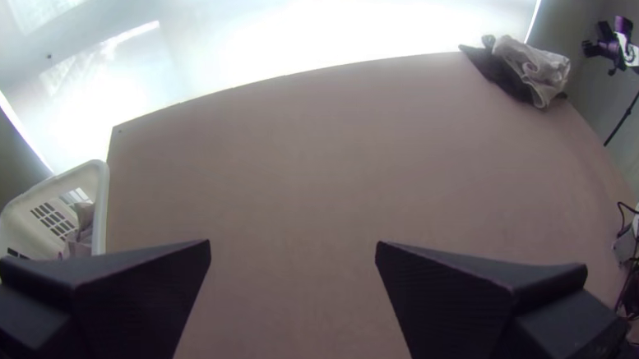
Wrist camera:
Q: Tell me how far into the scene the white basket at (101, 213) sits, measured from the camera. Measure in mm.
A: I'd say 360 mm.
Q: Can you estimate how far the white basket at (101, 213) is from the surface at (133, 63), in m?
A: That's roughly 0.392 m.
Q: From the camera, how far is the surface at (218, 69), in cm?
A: Looks like 64.6 cm.
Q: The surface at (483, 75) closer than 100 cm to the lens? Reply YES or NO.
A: YES
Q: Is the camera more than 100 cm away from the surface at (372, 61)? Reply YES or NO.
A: NO
